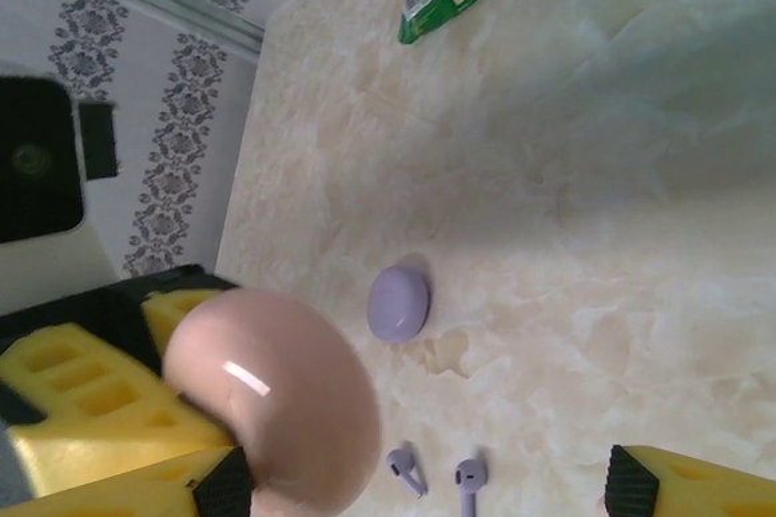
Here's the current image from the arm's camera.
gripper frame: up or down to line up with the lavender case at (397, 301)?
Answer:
Shift down.
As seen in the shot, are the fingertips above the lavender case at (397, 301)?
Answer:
No.
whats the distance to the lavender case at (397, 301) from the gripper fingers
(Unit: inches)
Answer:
Looks like 8.9 in.
